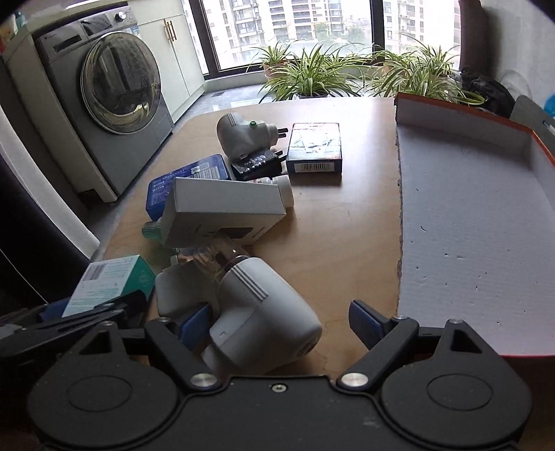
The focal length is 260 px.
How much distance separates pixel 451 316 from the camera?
0.148m

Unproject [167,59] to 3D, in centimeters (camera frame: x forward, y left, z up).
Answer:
(110.0, 64.4, 105.8)

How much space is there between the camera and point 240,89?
1574 millimetres

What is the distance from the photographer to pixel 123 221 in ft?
0.894

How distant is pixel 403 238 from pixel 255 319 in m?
0.141

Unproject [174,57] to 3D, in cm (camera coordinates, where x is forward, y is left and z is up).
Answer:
(116.7, 63.5, 112.8)

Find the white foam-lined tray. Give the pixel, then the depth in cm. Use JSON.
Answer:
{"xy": [486, 215], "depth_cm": 19.2}

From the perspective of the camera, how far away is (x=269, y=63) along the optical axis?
4.135ft

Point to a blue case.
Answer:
(168,185)

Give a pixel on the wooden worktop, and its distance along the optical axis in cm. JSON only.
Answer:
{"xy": [347, 222], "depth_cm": 21.8}

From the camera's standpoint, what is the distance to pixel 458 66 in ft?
3.494

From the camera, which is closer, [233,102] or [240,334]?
[240,334]

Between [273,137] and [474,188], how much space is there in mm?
235

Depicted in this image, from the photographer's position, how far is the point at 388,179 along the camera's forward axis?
0.245 m

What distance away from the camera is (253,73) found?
1.511 metres

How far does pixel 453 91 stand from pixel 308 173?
4.070 ft

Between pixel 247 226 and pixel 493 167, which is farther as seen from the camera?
pixel 493 167

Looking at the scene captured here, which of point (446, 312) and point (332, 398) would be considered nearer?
point (332, 398)

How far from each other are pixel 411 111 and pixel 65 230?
0.953m

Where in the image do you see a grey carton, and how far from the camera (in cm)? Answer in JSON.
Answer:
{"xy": [222, 211], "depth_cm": 14.7}

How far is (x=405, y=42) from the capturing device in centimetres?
120.9
